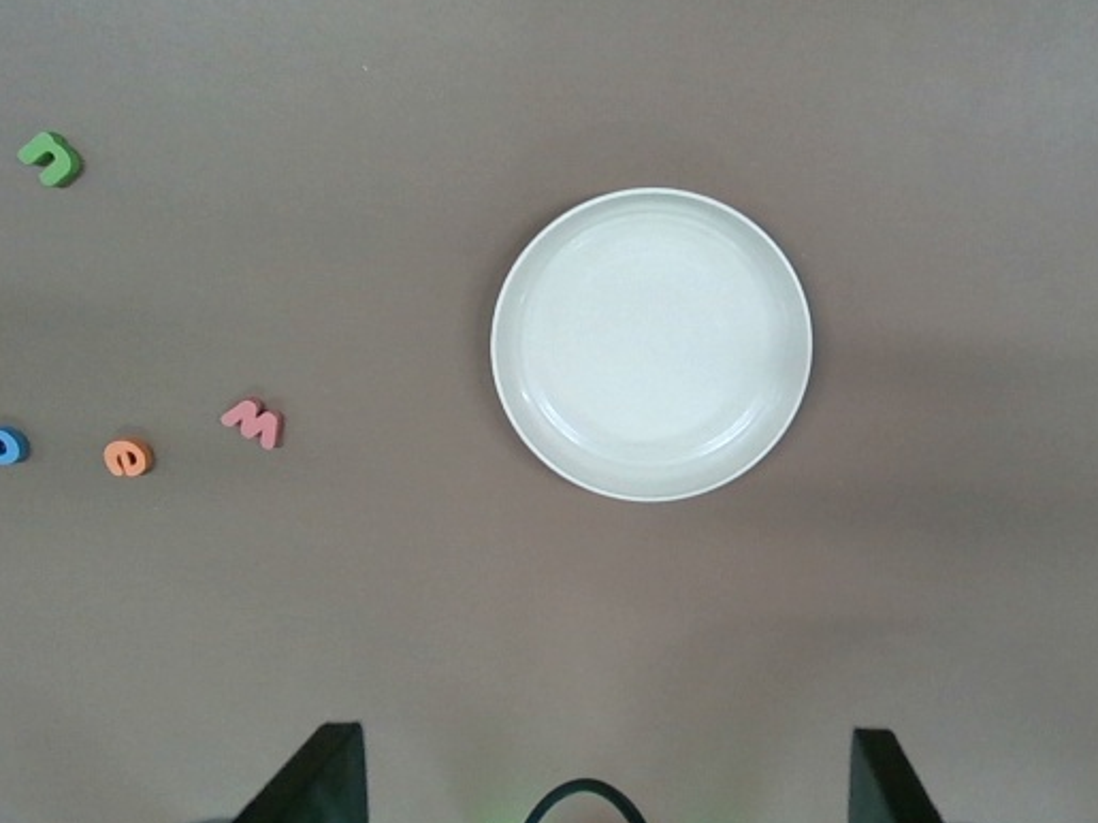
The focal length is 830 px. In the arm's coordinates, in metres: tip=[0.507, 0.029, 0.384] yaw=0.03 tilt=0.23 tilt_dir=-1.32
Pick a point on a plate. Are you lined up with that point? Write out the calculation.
Plate: pixel (653, 325)
Going straight down, the gripper lands at: (614, 340)
Error right in the image ≈ 0.025 m
Error up in the image ≈ 0.009 m
Image right, in the arm's axes = (cos(yaw), sin(yaw)) = (cos(0.03), sin(0.03)) = (1.000, 0.030)
Image up, in the arm's axes = (-sin(yaw), cos(yaw)) = (-0.030, 1.000)
Move = error right × image right + error up × image up = 0.025 × (1.000, 0.030) + 0.009 × (-0.030, 1.000) = (0.025, 0.010) m
Target = tip + move = (0.507, 0.029) + (0.025, 0.010) = (0.532, 0.039) m
Length of the move = √(0.025² + 0.010²) = 0.027 m
Lined up (within 0.02 m)? 0.027 ≥ 0.02, so no
